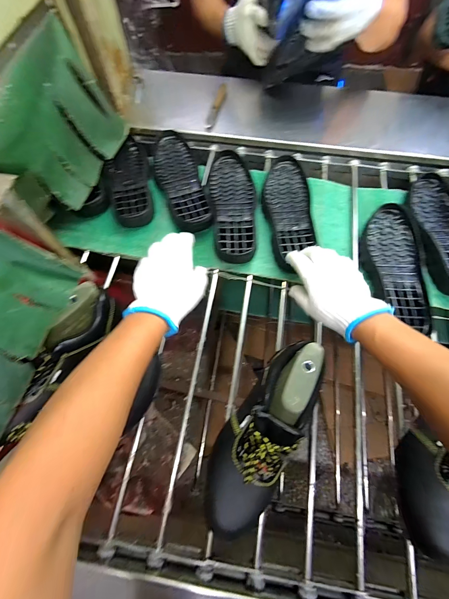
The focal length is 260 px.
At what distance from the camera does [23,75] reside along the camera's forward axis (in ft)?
1.43

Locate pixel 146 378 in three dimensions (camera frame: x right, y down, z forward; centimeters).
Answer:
(-12.3, 12.4, 41.6)

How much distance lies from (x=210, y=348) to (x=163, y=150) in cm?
51.6

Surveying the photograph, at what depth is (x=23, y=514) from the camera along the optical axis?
181mm

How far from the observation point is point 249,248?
514mm

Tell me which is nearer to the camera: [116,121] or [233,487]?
[233,487]

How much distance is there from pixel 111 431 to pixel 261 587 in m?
0.31

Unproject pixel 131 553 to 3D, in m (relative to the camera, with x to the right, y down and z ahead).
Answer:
(-0.130, 0.358, 0.373)

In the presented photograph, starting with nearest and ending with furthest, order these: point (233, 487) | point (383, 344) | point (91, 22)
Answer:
point (383, 344) < point (233, 487) < point (91, 22)

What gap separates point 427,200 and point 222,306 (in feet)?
1.84

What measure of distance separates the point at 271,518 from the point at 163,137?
0.95 m

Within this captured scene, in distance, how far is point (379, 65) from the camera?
5.206ft

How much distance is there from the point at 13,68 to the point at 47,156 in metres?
0.12

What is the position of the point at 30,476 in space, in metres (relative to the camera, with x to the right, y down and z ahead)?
(-0.141, 0.129, 0.193)

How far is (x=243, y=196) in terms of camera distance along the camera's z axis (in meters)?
0.59

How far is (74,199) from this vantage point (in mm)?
532

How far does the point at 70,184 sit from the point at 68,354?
34.3 centimetres

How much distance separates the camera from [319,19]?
0.46 meters

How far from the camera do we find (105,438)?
0.24 meters

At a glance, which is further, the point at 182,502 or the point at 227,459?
the point at 182,502

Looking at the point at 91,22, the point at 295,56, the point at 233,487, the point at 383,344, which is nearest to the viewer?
the point at 383,344

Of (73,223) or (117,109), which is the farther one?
(117,109)

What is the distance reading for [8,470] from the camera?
0.19 meters
